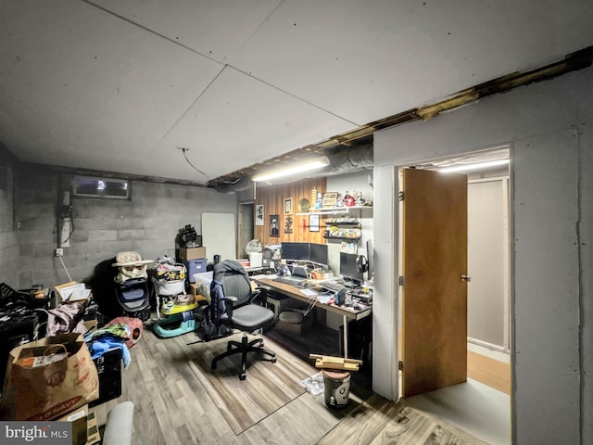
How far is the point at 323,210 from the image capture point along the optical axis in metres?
3.63

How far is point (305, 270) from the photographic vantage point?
11.7ft

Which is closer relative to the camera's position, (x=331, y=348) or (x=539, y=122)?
(x=539, y=122)

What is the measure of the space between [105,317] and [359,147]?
15.8 ft

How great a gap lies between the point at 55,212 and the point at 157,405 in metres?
3.52

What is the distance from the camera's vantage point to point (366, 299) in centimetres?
253

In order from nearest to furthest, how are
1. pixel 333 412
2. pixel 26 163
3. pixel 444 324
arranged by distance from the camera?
1. pixel 333 412
2. pixel 444 324
3. pixel 26 163

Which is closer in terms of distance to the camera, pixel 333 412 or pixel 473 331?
pixel 333 412

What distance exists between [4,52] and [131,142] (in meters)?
1.43

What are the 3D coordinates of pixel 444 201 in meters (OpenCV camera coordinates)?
(1.50, -0.21, 2.37)

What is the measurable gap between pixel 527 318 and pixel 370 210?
1.99 metres

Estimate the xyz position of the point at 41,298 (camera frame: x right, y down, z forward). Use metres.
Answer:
(-3.01, 0.89, 2.75)

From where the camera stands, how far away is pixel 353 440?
172cm

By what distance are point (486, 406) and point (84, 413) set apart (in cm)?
314

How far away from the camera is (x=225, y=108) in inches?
72.2

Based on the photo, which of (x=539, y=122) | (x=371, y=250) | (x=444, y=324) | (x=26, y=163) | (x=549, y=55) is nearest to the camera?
(x=549, y=55)

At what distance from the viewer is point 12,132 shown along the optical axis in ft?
7.50

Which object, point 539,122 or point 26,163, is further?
point 26,163

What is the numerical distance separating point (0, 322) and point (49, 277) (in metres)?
2.27

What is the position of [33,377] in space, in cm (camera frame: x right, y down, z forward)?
(-155, 92, 138)

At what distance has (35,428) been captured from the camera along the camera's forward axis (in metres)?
1.33

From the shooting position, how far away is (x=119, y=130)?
2.24 m

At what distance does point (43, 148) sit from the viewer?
2.80 meters
